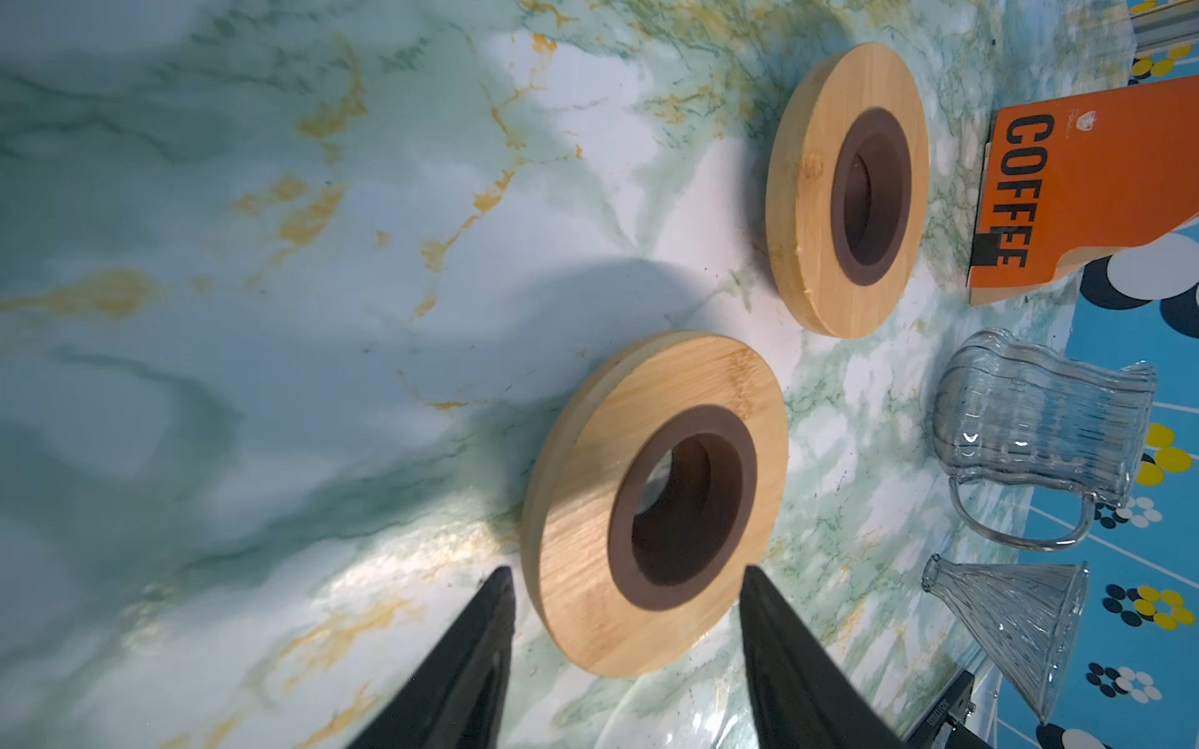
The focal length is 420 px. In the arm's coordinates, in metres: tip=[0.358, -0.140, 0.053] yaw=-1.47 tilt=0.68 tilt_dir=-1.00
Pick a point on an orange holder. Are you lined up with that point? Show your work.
Orange holder: pixel (1090, 188)
Where the gripper would land, going straight down: (582, 548)
Gap right in the image ≈ 0.331 m
Gap up in the image ≈ 0.108 m
Image right, in the arm's axes = (cos(yaw), sin(yaw)) = (cos(-1.47), sin(-1.47)) = (0.101, -0.995)
Image up, in the arm's axes = (-sin(yaw), cos(yaw)) = (0.995, 0.101)
Move = gap right * image right + gap up * image up = 0.331 * (0.101, -0.995) + 0.108 * (0.995, 0.101) = (0.141, -0.318) m
Goal = tip + move = (0.358, -0.140) + (0.141, -0.318) = (0.499, -0.458) m
Distance to move = sqrt(0.141^2 + (-0.318)^2) = 0.348 m
Lined up (within 0.02 m)? 0.348 >= 0.02, so no
